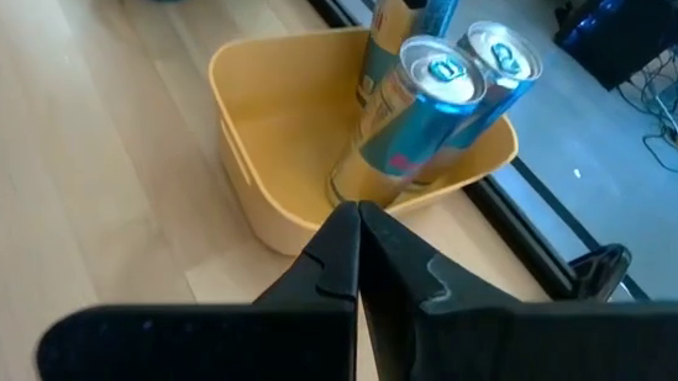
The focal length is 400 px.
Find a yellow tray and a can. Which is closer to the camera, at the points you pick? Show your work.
Yellow tray: pixel (284, 78), depth ≈ 31.3 cm
Can: pixel (429, 95), depth ≈ 21.0 cm
Compare the depths: 21.0 < 31.3
Closer to the camera: can
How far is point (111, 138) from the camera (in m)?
0.290
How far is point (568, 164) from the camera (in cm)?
181.5
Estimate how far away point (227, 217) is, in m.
0.282
